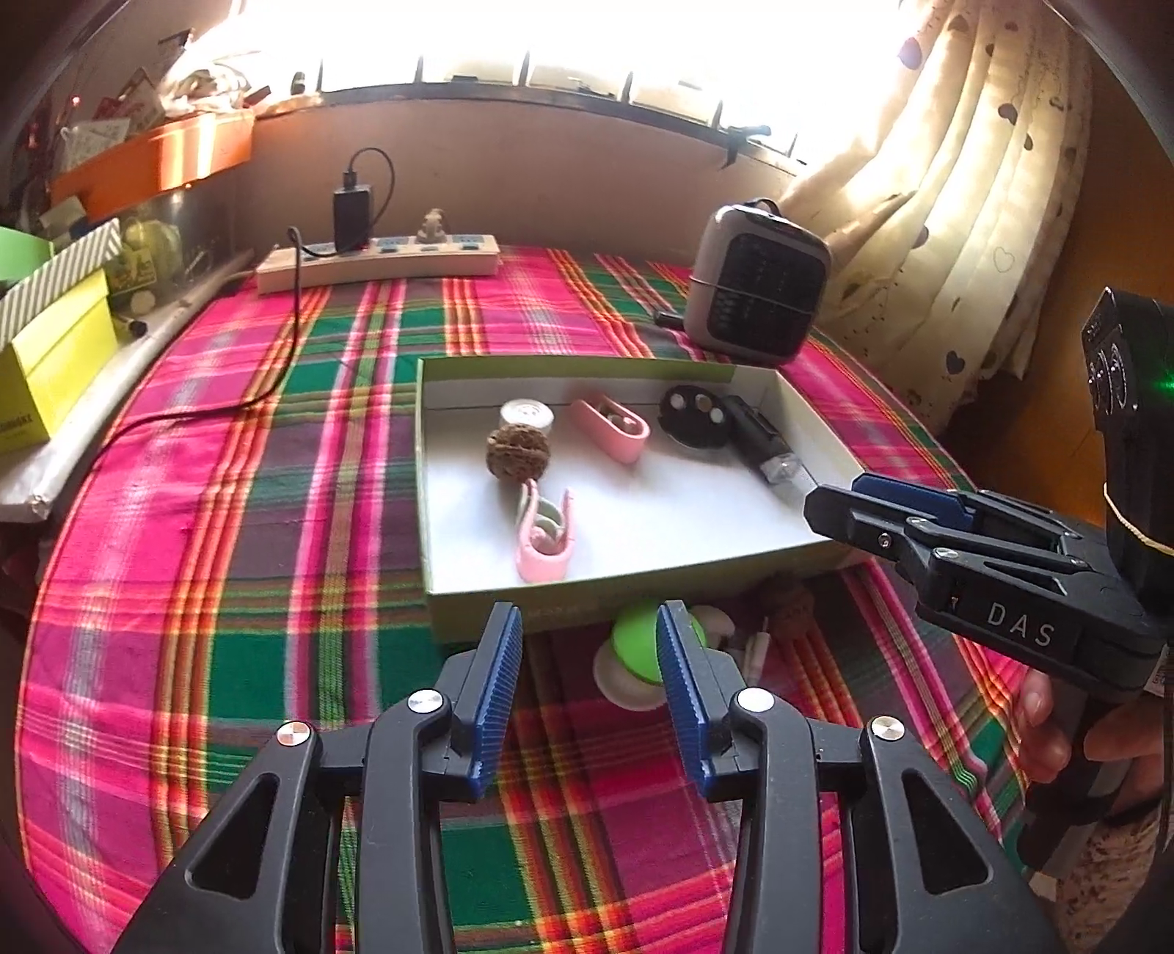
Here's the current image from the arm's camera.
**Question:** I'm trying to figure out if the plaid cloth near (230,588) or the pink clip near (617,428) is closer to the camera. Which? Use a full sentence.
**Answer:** Between the plaid cloth near (230,588) and the pink clip near (617,428), the one closer to the camera is the plaid cloth.

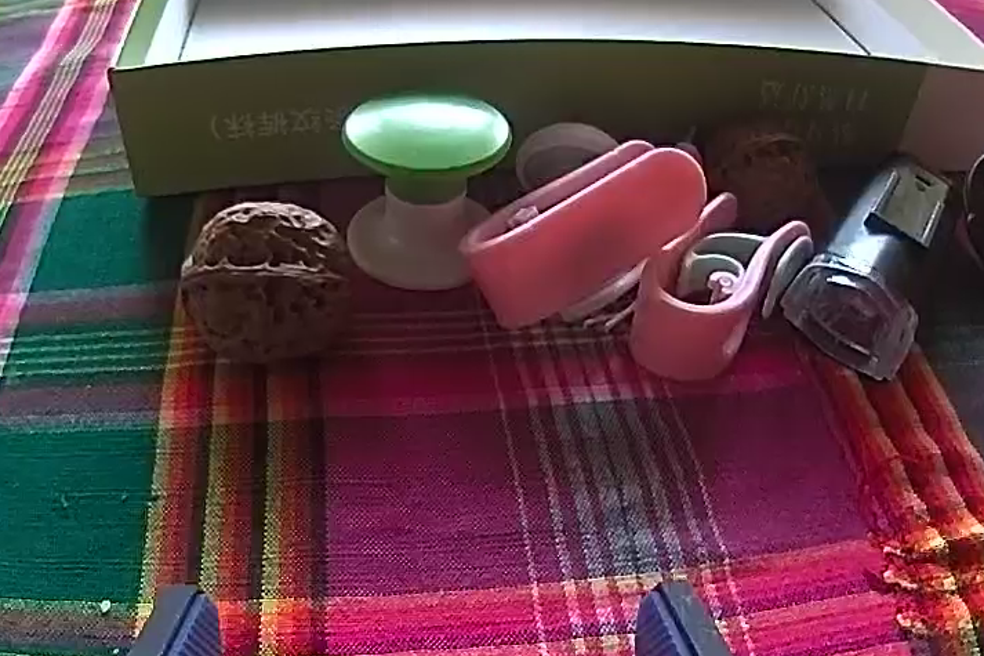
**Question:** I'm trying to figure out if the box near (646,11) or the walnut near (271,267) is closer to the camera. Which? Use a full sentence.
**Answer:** Between the box near (646,11) and the walnut near (271,267), the one closer to the camera is the walnut.

